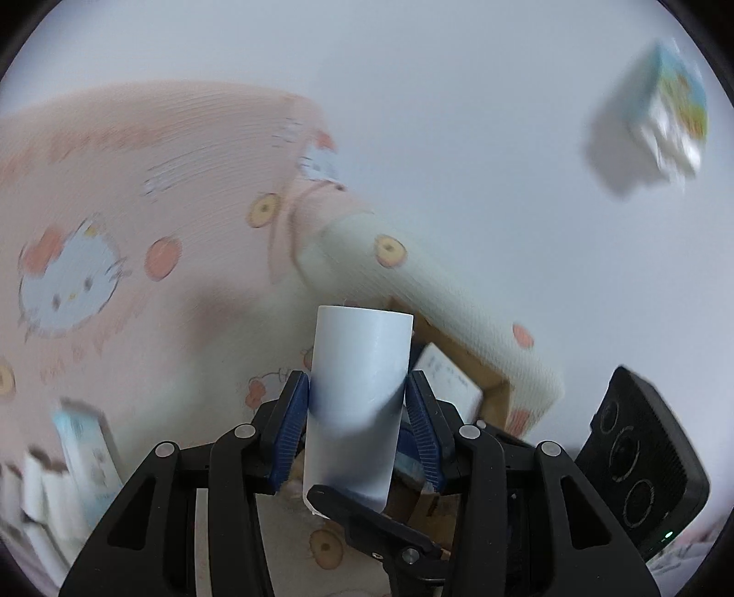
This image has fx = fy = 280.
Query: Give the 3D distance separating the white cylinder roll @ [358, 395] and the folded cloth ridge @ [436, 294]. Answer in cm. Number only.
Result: 34.6
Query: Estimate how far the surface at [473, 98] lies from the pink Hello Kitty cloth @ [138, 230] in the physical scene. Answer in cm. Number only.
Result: 61.7
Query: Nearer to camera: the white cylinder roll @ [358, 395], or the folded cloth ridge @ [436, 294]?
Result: white cylinder roll
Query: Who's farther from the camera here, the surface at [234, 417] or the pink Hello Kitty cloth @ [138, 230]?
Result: surface at [234, 417]
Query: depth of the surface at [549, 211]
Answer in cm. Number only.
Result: 42.1
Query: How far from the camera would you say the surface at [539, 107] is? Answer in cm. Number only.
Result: 36.9
